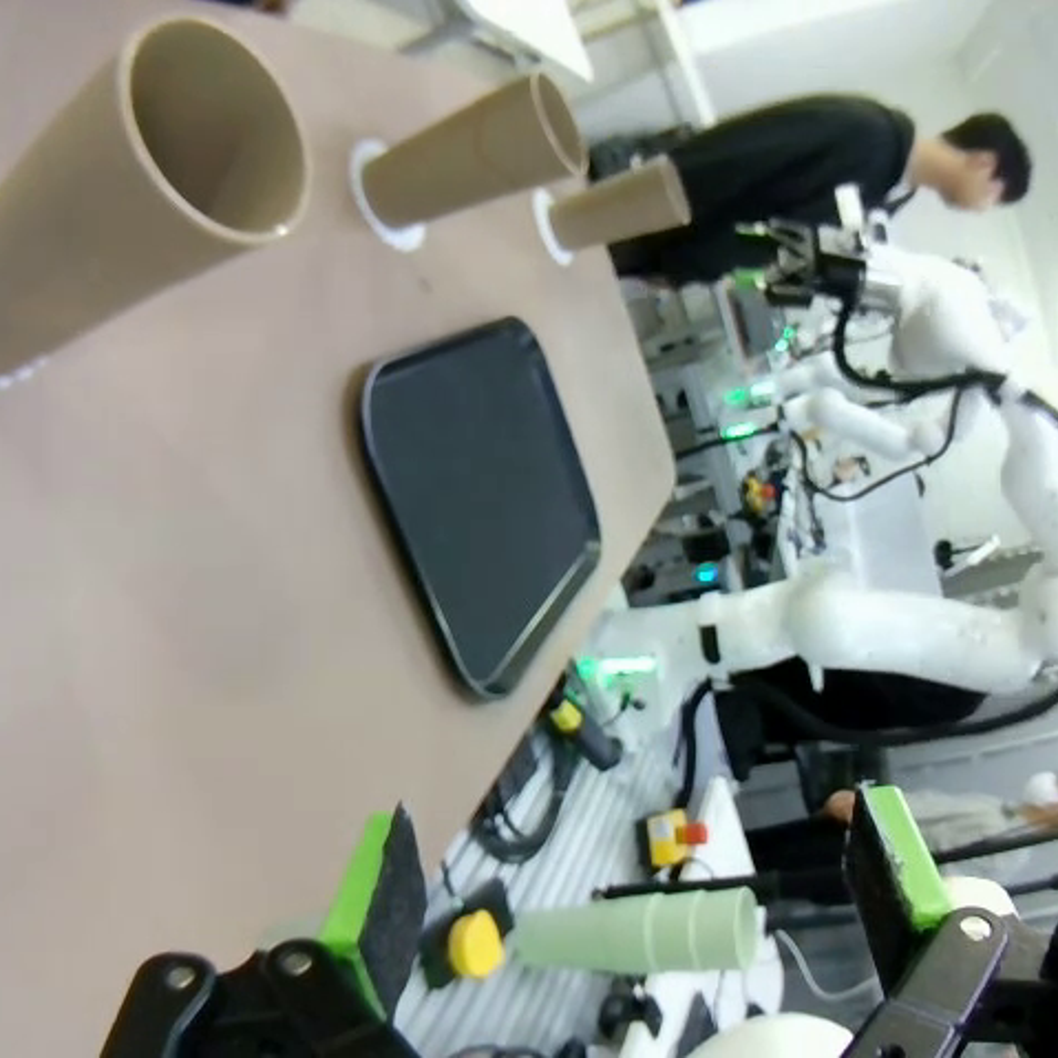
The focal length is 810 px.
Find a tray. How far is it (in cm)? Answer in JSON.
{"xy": [478, 502], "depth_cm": 64.5}
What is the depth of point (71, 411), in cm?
31.3
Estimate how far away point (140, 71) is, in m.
0.21
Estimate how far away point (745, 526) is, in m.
2.58
